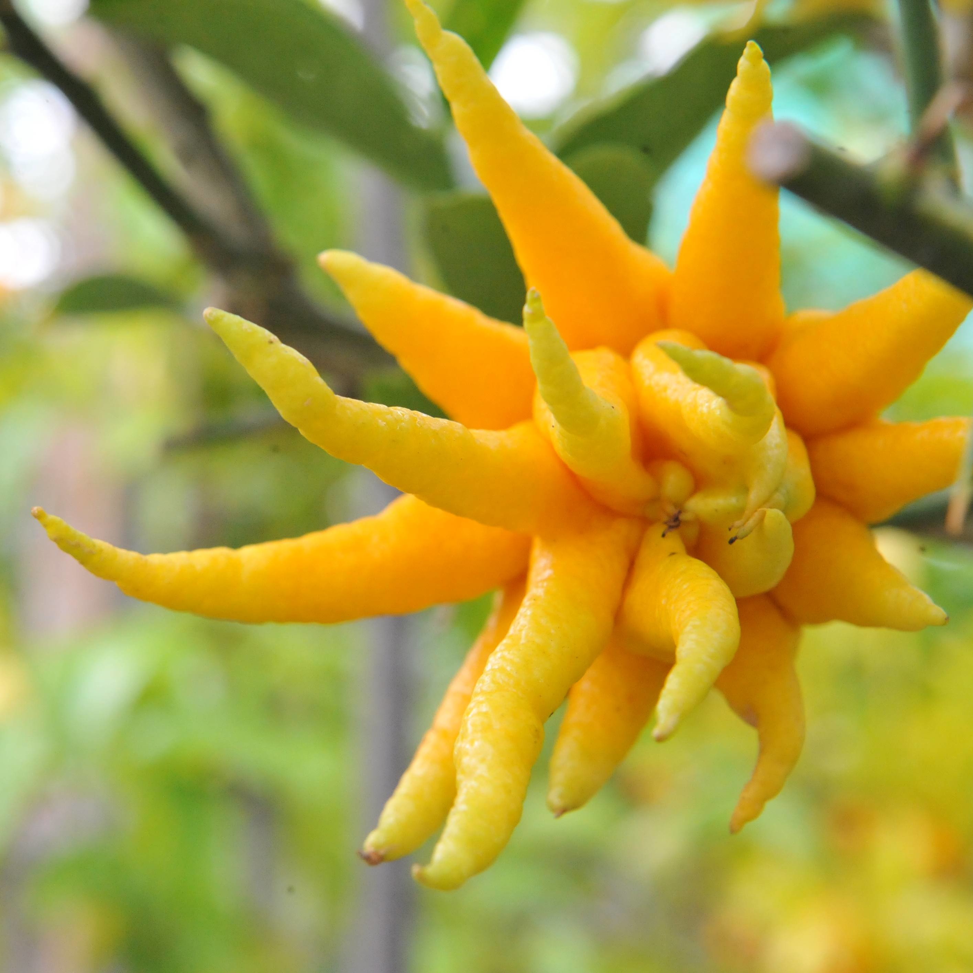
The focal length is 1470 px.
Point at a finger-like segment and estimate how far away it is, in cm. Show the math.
Pixel: (318, 566)
Edges: (65, 551), (524, 558)
Apparent size = √((524 - 65)² + (558 - 551)²) = 459 px
Physical size ≈ 7.4 cm
Distance = focal length × physical size / apparent size = 1470 × 7.4 / 459 = 23.7 cm
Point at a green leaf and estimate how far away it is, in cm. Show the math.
Pixel: (688, 93)
Edges: (559, 154), (860, 14)
Apparent size = √((860 - 559)² + (154 - 14)²) = 332 px
Physical size ≈ 7.0 cm
Distance = focal length × physical size / apparent size = 1470 × 7.0 / 332 = 31.0 cm
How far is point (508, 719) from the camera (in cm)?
21.0
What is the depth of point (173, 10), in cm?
29.7
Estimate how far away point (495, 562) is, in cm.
24.6
